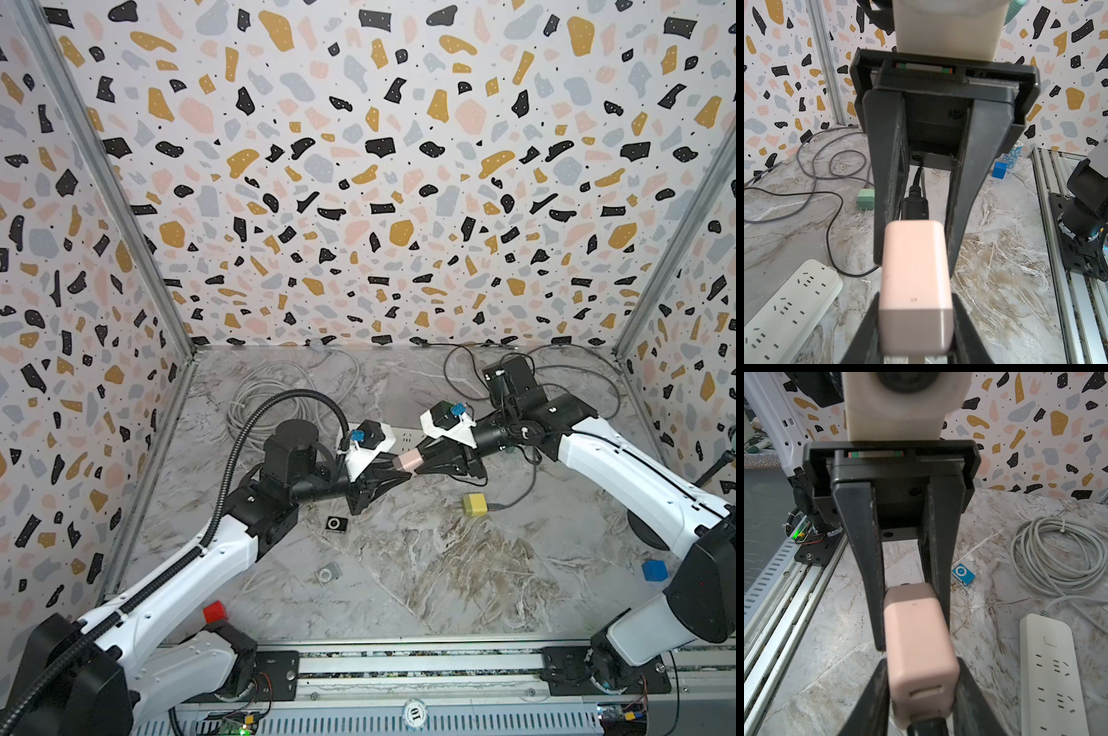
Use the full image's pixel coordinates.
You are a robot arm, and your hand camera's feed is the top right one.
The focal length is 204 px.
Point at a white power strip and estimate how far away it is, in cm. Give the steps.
Pixel: (783, 315)
Edges: (762, 307), (803, 344)
Apparent size = √((803 - 762)² + (344 - 307)²) = 55 px
True size ≈ 7.8 cm
Distance = focal length × true size / apparent size = 204 × 7.8 / 55 = 28.9 cm
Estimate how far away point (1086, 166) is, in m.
0.350
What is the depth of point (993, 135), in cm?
9.7
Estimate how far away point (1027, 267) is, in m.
0.377
